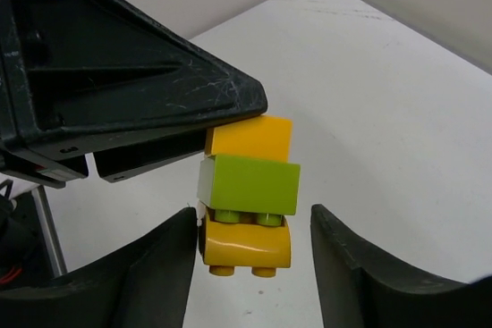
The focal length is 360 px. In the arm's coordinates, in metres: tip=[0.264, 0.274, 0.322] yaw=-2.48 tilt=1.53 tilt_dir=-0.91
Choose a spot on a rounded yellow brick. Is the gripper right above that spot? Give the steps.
Rounded yellow brick: pixel (248, 244)
Spot straight below the gripper: (254, 213)
Error right in the picture ≈ 0.001 m
Error up in the picture ≈ -0.021 m
Picture right, in the arm's axes = (cos(yaw), sin(yaw)) = (cos(-2.48), sin(-2.48)) = (-0.789, -0.614)
Picture up, in the arm's axes = (-sin(yaw), cos(yaw)) = (0.614, -0.789)
Move = error right × picture right + error up × picture up = 0.001 × (-0.789, -0.614) + (-0.021) × (0.614, -0.789) = (-0.014, 0.016) m
Goal = tip + move = (0.264, 0.274) + (-0.014, 0.016) = (0.250, 0.290) m
Distance to move = √((-0.014)² + 0.016²) = 0.021 m
Lined up (within 0.02 m)? 0.021 ≥ 0.02, so no
